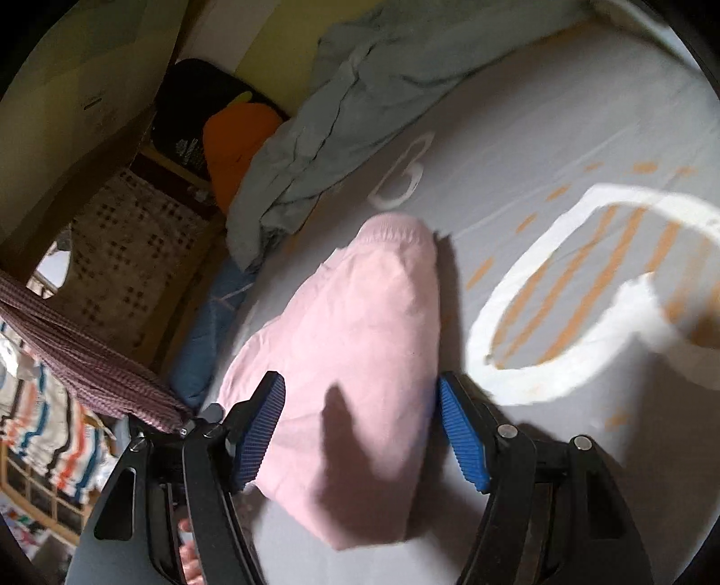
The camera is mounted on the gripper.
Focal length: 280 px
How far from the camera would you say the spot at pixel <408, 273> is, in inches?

The range from the camera to the spot at pixel <408, 273> is 5.7 in.

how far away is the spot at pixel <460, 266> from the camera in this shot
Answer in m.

The estimated depth of the spot at pixel <460, 266> from the camera is 0.165 m.

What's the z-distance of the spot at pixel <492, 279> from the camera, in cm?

Relative to the camera, the spot at pixel <492, 279> sits at a depth of 14.0 cm.

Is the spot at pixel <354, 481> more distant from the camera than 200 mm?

No

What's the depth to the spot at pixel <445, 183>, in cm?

The depth of the spot at pixel <445, 183> is 23.0 cm.

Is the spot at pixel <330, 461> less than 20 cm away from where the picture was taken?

Yes

